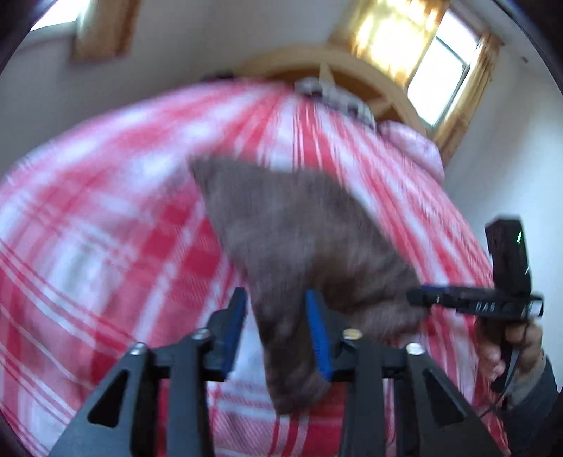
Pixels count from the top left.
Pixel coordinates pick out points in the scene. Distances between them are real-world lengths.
distance from the spot at pixel <336, 233> to the spot at pixel <312, 234> is roughly 1.6 inches
The distance from the spot at pixel <108, 353> to the spot at pixel <134, 90> is 62.0 inches.
The spot at pixel <336, 233> is at a depth of 8.8 inches.
From where the picture was taken, the spot at pixel <411, 136> is about 49.4 inches away.
In this photo, of the spot at pixel <134, 90> and the spot at pixel <312, 234>, the one closer to the camera is the spot at pixel <312, 234>.
